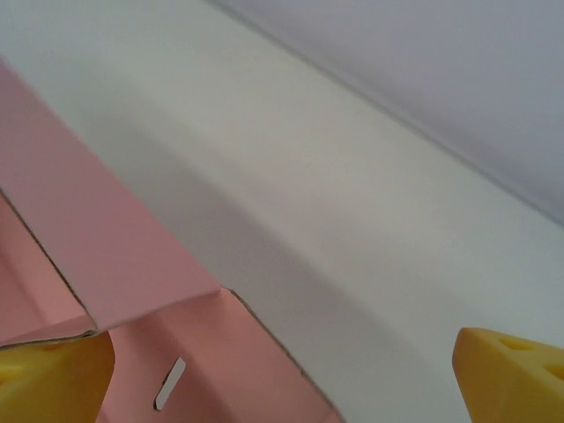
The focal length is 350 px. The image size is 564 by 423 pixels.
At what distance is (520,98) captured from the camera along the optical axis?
0.415 meters

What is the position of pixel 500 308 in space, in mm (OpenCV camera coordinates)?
(206, 93, 325)

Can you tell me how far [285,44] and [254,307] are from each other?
42.7 centimetres

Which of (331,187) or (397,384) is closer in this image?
(397,384)

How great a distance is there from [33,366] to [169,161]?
0.279 metres

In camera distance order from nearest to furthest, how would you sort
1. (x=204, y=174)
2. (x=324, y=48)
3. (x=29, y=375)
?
(x=29, y=375), (x=204, y=174), (x=324, y=48)

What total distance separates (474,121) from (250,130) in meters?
0.307

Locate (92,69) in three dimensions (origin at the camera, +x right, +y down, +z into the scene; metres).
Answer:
(-0.211, -0.157, 0.377)

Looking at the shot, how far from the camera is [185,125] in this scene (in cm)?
36.2

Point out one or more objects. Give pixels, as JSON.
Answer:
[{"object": "paper box", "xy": [98, 256]}]

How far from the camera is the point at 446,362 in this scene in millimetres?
279

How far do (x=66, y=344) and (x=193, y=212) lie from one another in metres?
0.228

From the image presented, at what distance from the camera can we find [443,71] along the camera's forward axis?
17.62 inches

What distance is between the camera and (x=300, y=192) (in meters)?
0.348

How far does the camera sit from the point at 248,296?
0.270 metres

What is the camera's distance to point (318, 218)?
33.4cm

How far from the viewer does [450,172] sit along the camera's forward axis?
43.2 centimetres
